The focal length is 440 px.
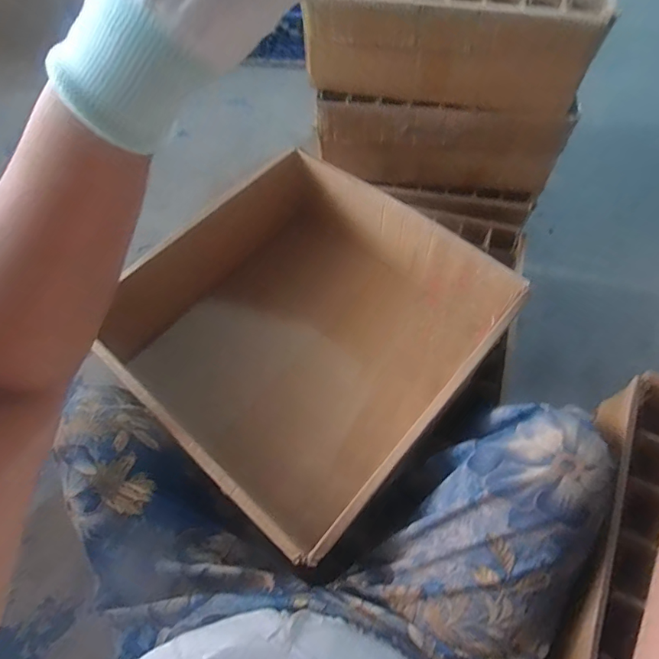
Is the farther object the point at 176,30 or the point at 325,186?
the point at 325,186

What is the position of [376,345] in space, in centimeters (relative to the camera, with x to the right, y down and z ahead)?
(8.6, 2.9, 80.0)

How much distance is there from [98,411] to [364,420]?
417mm

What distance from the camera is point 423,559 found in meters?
0.514

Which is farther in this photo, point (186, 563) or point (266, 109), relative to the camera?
point (266, 109)

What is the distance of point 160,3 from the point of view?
0.491 feet

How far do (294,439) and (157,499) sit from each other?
0.268 m

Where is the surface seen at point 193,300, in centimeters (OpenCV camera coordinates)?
(-27.6, -6.0, 88.5)

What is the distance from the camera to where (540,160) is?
925 millimetres

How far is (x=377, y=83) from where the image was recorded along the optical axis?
90.0cm

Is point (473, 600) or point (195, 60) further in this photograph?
point (473, 600)

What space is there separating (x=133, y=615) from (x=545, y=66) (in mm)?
1046

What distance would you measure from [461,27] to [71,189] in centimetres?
81.5

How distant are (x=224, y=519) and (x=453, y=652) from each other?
311 mm

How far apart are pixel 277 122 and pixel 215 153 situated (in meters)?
0.270

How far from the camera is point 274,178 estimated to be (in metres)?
0.867

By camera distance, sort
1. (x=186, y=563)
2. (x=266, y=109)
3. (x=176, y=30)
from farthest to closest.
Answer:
(x=266, y=109), (x=186, y=563), (x=176, y=30)

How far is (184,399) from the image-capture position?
2.640ft

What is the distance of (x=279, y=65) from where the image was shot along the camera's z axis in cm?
171.1

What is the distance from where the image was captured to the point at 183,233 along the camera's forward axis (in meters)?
0.786

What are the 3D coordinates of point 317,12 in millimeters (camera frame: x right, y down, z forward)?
(-22, -578, 796)

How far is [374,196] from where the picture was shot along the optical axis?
818 millimetres

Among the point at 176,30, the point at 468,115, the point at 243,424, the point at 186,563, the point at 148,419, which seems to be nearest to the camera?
the point at 176,30
